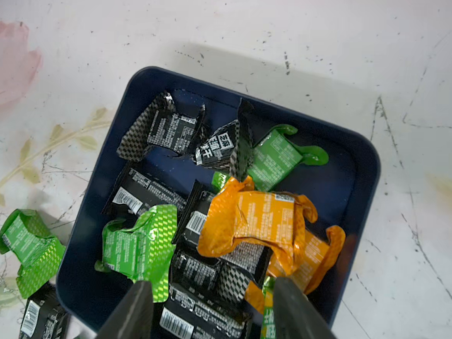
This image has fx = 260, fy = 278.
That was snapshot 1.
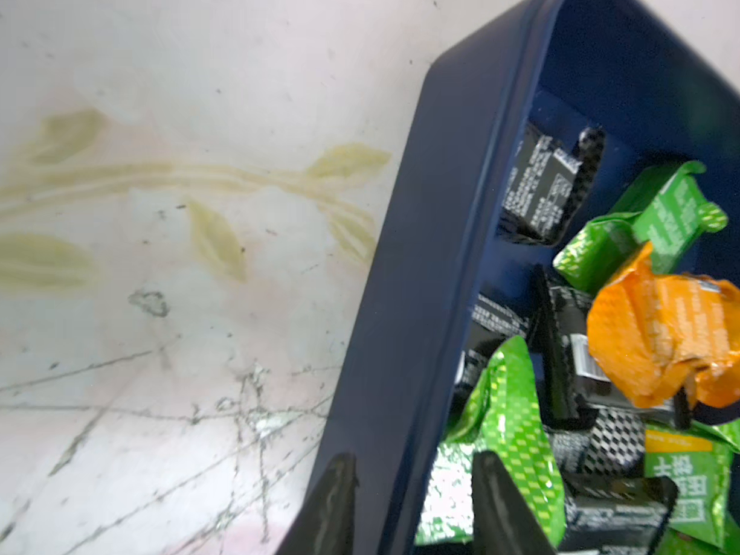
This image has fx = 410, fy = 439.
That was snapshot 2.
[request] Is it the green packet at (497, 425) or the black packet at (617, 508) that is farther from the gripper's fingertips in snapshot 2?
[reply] the black packet
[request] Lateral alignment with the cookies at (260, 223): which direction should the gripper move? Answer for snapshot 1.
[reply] right
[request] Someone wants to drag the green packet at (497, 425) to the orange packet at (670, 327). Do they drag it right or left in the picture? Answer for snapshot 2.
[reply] right
